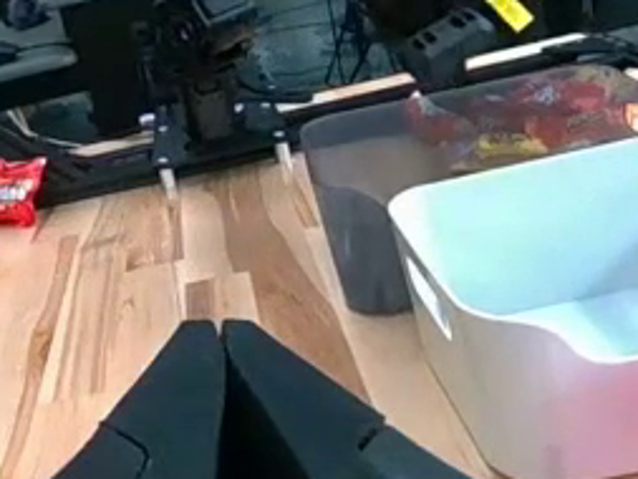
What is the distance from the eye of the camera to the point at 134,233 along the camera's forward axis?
25.57 inches

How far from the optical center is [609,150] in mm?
434

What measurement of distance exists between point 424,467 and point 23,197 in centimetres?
68.4

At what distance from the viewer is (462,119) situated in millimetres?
602

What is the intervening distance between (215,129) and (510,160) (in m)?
0.269

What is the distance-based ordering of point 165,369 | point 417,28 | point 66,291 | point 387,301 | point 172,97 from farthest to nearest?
point 172,97 → point 417,28 → point 66,291 → point 387,301 → point 165,369

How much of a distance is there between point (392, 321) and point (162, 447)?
406 millimetres

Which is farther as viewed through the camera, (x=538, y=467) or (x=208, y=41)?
(x=208, y=41)

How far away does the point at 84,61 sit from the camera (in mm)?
1146

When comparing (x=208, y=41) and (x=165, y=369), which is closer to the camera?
(x=165, y=369)

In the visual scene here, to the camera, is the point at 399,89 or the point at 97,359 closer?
the point at 97,359

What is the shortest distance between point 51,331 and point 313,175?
0.646 ft

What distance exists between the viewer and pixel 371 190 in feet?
1.914

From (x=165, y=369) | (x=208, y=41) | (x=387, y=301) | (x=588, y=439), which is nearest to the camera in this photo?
(x=165, y=369)

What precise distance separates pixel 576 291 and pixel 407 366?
3.87 inches

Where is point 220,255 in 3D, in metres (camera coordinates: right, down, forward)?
(-0.072, 0.012, 0.585)

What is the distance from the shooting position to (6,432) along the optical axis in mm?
420

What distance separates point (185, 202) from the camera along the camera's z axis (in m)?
0.691

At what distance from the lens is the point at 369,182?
58.1 centimetres

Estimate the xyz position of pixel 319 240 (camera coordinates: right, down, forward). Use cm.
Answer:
(-0.3, 0.1, 58.2)

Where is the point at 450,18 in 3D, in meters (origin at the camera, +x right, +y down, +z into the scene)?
(0.089, -0.156, 0.605)

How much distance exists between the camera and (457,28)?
0.592 m

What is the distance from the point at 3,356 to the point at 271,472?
0.462 meters
